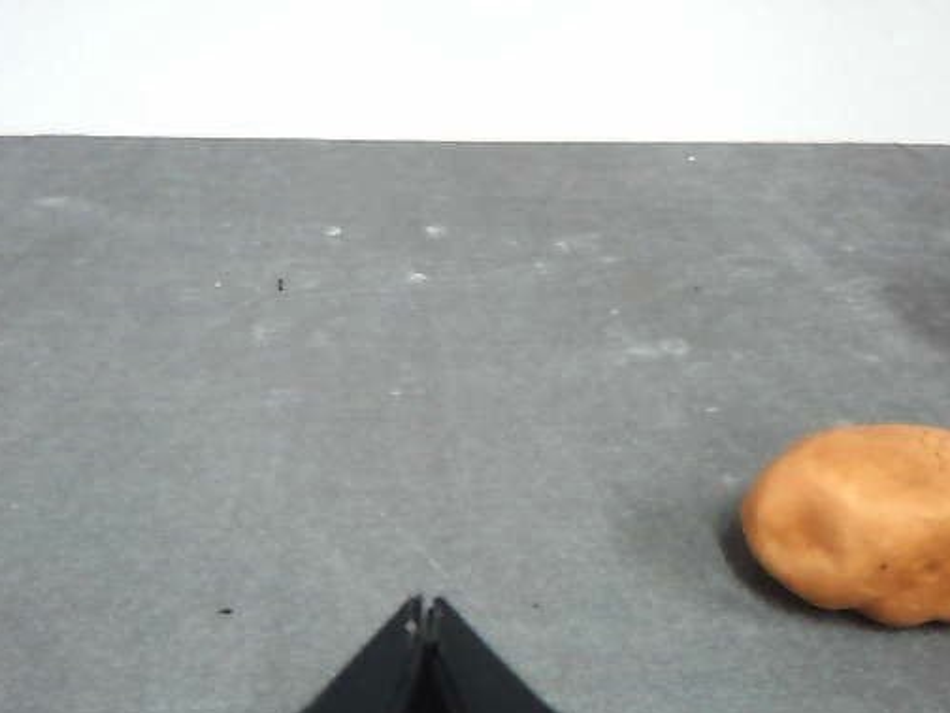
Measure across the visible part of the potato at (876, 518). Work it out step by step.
True span ≈ 6.1 cm
Opposite edges: (876, 425), (876, 621)
Span in pixels = 621 - 425 = 196 px
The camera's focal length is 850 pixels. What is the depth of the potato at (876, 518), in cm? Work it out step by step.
Depth = focal length * true span / span in pixels = 850 * 6.1 / 196 = 26.5 cm
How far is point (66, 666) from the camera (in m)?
0.255
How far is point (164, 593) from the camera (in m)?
0.280
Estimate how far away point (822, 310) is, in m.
0.466
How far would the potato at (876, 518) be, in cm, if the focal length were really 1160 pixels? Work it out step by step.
Depth = focal length * true span / span in pixels = 1160 * 6.1 / 196 = 36.1 cm
